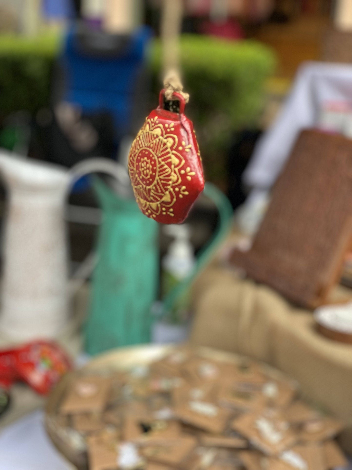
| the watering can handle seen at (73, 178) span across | 0.1 meters. |
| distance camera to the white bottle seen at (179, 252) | 1.5 meters. |
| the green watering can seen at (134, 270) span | 0.4 meters. |
